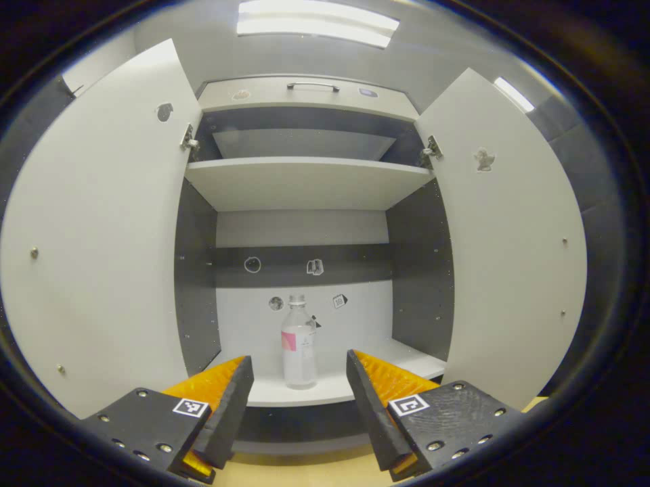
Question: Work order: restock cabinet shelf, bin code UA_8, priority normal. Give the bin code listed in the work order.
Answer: The bin code is UA_8.

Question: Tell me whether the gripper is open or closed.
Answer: The gripper is open.

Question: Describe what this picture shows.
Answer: A wide-angle view shows a gripper with two black and orange fingers in front of an open white and dark grey cabinet, with a clear bottle standing on its lower shelf.

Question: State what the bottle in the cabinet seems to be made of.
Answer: It seems to be made of clear plastic.

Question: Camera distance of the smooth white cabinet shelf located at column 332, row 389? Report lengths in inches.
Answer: Approximately 12.6 in

